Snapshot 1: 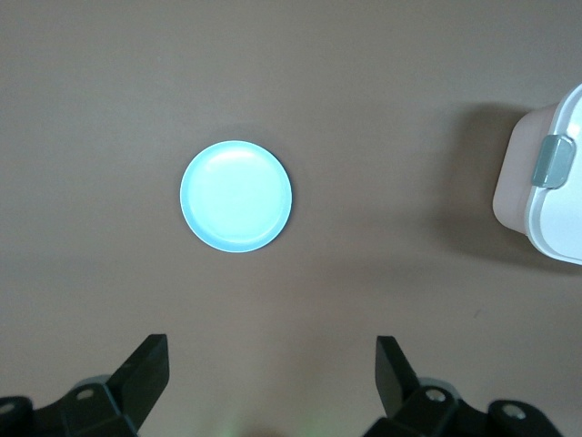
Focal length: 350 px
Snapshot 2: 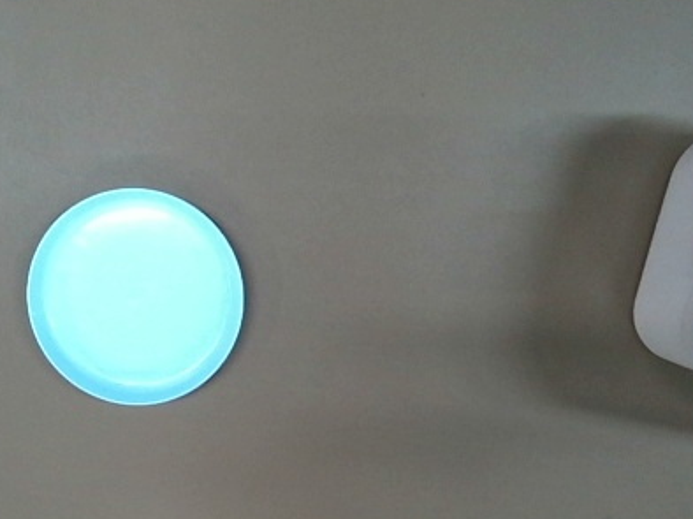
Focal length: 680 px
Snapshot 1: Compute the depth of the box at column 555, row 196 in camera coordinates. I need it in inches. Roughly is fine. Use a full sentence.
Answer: The distance from the camera to the box at column 555, row 196 is 17 inches.
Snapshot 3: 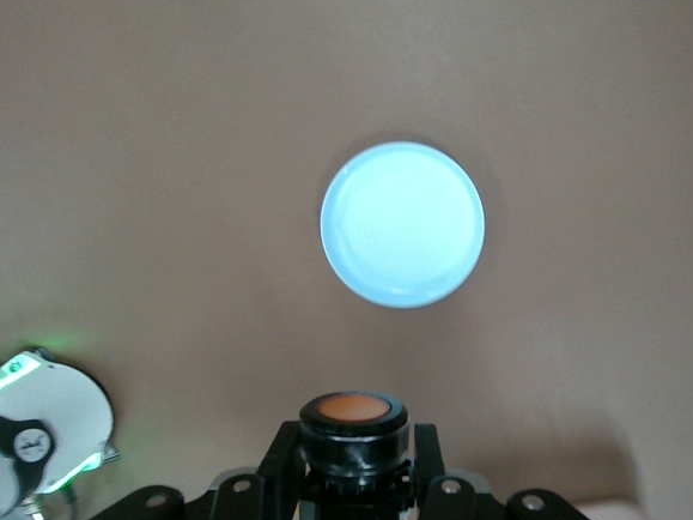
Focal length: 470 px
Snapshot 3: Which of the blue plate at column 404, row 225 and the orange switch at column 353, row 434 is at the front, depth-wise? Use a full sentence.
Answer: Depth-wise, of the blue plate at column 404, row 225 and the orange switch at column 353, row 434, the nearer is the orange switch.
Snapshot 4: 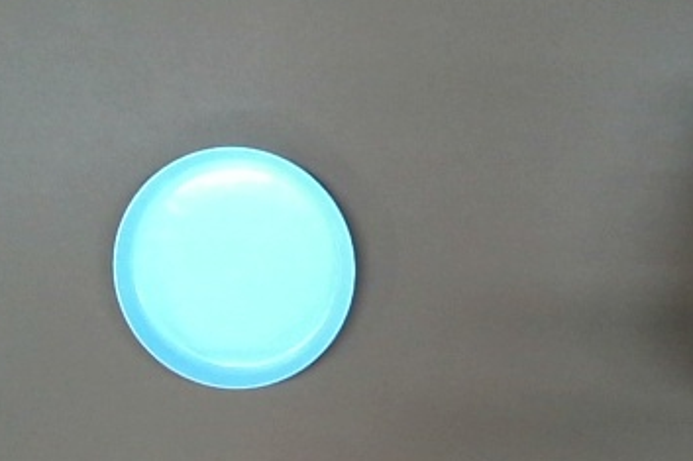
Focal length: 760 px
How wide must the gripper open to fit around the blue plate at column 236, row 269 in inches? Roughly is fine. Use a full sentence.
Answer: The true width of the blue plate at column 236, row 269 is 7 inches.
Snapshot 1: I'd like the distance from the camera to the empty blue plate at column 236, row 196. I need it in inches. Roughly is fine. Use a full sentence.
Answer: The image puts the empty blue plate at column 236, row 196 at a depth of 23 inches.
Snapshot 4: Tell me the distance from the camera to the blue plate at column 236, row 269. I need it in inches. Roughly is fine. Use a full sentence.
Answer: From the lens, the blue plate at column 236, row 269 is about 23 inches away.
